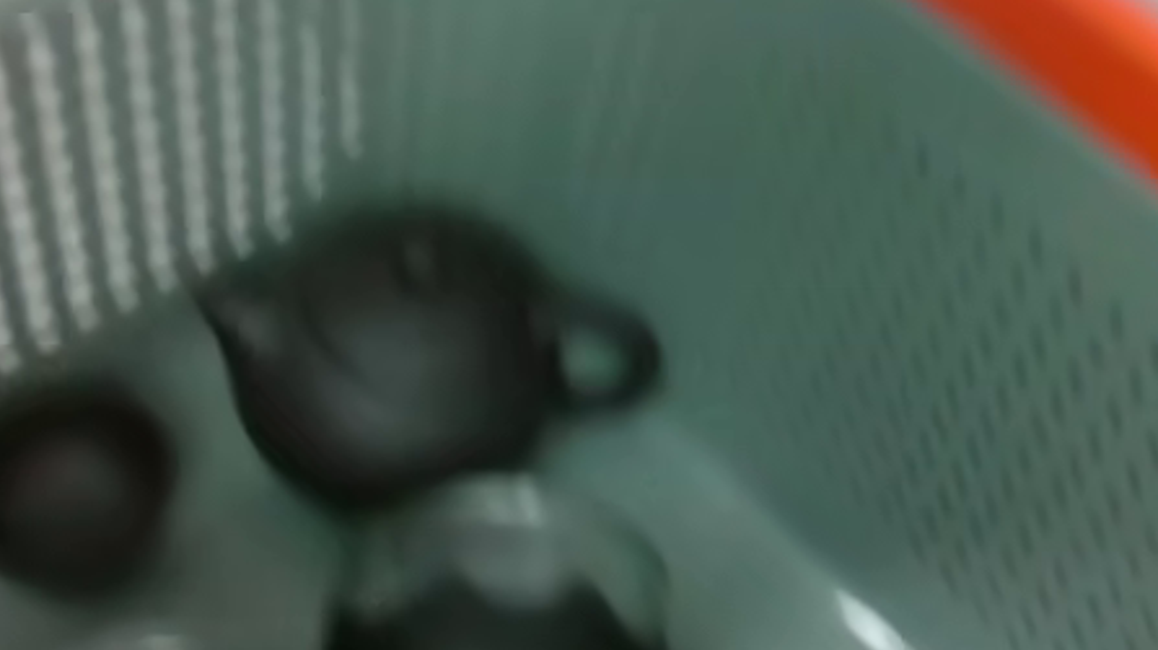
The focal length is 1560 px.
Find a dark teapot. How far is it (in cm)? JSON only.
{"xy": [413, 356], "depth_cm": 36.8}
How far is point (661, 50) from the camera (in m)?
0.36
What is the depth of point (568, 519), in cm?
32.5
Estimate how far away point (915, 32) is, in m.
0.31
